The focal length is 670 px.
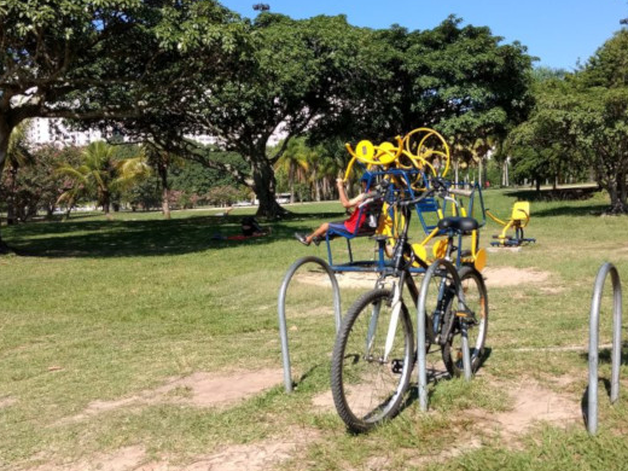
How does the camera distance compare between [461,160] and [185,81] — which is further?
[461,160]

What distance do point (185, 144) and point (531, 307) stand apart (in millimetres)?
25114

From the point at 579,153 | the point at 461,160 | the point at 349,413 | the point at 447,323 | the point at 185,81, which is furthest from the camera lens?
the point at 461,160

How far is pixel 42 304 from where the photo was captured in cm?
938

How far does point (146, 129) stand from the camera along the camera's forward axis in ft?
91.6

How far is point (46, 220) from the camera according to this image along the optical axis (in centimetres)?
4136

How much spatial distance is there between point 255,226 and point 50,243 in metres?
6.06

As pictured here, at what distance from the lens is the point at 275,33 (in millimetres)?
24524

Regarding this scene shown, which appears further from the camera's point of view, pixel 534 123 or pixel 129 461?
pixel 534 123

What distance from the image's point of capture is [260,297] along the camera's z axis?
9025 mm

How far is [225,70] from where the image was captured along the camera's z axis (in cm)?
1604

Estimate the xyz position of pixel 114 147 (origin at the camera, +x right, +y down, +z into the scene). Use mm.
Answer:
(-12955, -5710, 45327)

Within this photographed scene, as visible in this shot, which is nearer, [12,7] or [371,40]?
[12,7]

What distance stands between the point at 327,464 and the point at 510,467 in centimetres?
90

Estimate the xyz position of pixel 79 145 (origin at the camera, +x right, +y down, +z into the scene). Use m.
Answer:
(-15.27, -5.88, 45.66)

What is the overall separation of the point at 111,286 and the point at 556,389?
8.03 m

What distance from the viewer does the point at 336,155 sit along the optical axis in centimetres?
3642

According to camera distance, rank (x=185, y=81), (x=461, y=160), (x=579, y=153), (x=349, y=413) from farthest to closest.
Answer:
(x=461, y=160)
(x=579, y=153)
(x=185, y=81)
(x=349, y=413)

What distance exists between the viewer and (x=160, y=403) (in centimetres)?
465

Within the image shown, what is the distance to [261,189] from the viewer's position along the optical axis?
29535 mm

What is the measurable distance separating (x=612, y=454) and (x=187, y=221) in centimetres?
2881

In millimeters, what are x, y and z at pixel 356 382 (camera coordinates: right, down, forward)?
(253, 861, 3952)

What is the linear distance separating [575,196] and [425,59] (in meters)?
13.2
